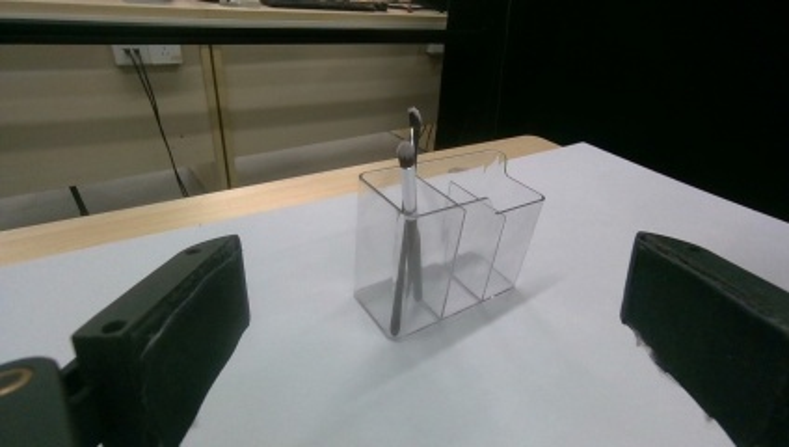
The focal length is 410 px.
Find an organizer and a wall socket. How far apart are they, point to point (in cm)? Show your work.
Organizer: pixel (464, 237), depth ≈ 25.7 cm
Wall socket: pixel (157, 54), depth ≈ 115.0 cm
Offset in the image plane ≈ 87.8 cm
Depth offset = 115.0 − 25.7 = 89.3 cm
Distance = √(offset in the image plane² + depth offset²) = √(87.8² + 89.3²) = 125.2 cm
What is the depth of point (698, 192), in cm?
53.9
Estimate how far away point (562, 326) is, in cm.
30.4
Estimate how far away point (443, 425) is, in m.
0.228
